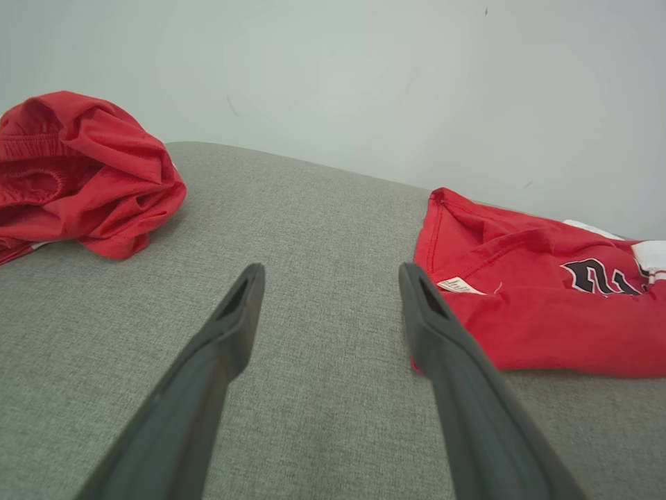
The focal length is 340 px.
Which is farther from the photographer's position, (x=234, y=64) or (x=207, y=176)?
(x=234, y=64)

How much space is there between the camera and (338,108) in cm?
58.3

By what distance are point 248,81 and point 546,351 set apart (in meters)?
0.581

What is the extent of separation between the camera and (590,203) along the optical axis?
0.620 meters

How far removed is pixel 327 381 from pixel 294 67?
53.0cm

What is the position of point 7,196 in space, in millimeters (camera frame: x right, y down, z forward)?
(-230, -37, 225)

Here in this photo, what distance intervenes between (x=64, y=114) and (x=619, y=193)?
796 mm

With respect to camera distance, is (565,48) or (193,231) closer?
(193,231)

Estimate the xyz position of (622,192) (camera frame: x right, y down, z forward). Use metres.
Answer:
(0.519, -0.104, 0.602)

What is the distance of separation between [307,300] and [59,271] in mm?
172

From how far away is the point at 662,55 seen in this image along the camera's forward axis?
0.491 metres

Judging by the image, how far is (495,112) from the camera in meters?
0.560

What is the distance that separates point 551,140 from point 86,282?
67.4 centimetres

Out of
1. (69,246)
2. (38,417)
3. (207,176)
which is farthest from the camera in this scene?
(207,176)

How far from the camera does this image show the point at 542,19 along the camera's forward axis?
488 millimetres

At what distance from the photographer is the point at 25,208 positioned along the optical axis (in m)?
0.236

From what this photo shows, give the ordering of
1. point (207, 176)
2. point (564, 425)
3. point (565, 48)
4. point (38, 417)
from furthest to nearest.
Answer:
point (565, 48) > point (207, 176) > point (564, 425) > point (38, 417)

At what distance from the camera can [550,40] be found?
0.500 metres

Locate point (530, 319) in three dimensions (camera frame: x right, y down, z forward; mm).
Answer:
(130, 46, 228)

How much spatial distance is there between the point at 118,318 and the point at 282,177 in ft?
0.778

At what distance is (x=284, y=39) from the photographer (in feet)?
1.770

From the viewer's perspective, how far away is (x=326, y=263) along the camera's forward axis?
0.269 meters

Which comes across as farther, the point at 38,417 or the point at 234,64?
the point at 234,64
